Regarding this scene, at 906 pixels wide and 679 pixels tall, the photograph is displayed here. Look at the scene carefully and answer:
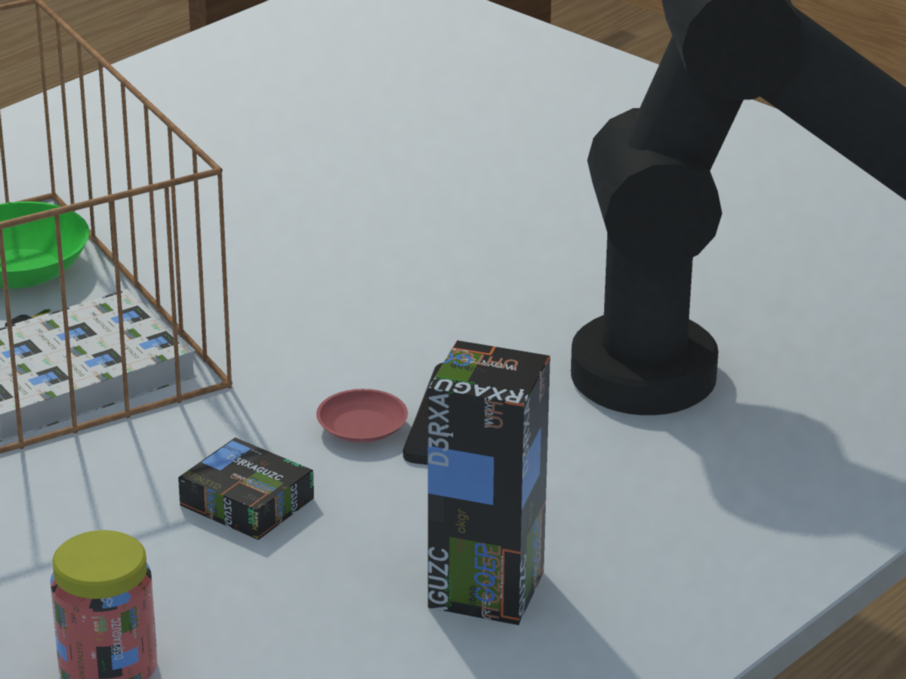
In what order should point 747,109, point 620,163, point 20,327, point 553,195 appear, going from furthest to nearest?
point 747,109, point 553,195, point 20,327, point 620,163

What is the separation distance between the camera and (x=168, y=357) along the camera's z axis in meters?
2.187

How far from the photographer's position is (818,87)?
2025 millimetres

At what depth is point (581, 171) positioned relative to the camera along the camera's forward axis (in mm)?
2547

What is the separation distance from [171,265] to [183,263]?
0.279 metres

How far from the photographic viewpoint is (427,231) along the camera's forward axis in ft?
8.000

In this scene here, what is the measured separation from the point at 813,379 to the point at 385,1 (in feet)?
2.951

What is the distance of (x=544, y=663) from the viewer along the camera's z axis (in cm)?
187.5

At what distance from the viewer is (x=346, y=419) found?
7.046 feet

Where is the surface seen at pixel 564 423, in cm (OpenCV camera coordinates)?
(9.4, 7.1, 215.2)

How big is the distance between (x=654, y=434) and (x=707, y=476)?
0.074 metres

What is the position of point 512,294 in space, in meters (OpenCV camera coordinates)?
(0.055, -0.041, 2.337)

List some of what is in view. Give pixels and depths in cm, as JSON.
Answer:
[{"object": "box", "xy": [246, 488], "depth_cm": 201.5}]

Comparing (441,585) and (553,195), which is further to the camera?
(553,195)

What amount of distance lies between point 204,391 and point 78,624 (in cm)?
41.6

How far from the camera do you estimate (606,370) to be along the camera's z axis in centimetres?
215.9

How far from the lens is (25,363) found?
7.147 ft

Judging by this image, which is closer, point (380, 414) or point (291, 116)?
point (380, 414)
